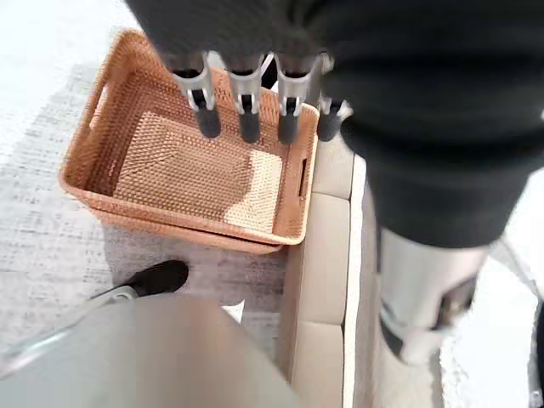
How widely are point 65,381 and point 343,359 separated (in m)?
0.36

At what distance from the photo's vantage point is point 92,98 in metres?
0.43

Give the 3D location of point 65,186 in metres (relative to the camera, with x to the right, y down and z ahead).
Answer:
(-0.306, -0.047, 0.377)

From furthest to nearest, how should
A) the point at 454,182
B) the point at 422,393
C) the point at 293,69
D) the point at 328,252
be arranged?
1. the point at 328,252
2. the point at 422,393
3. the point at 293,69
4. the point at 454,182

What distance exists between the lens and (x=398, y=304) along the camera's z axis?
4.23 inches

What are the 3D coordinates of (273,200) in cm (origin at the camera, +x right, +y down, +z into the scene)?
(-1.4, -4.3, 59.3)

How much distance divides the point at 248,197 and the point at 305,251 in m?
0.19

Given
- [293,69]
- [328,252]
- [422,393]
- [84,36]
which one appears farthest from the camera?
[84,36]

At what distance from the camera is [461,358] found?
0.30 m

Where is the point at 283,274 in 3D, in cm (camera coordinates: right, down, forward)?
(1.0, 14.3, 67.9)

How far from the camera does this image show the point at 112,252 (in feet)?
1.88

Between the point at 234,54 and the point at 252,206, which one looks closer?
the point at 234,54

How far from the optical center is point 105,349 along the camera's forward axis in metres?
0.17

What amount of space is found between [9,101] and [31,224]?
0.28 meters

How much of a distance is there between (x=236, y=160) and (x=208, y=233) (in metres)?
0.17

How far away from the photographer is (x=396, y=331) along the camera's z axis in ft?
0.44

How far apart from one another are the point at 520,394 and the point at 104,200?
0.59 metres

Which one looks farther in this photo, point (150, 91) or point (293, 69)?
point (150, 91)

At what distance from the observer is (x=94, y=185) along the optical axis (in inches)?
18.92

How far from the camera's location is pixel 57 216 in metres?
0.55

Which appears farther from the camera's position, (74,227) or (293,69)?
(74,227)

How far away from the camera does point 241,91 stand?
0.14 metres

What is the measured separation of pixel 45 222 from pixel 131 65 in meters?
0.37
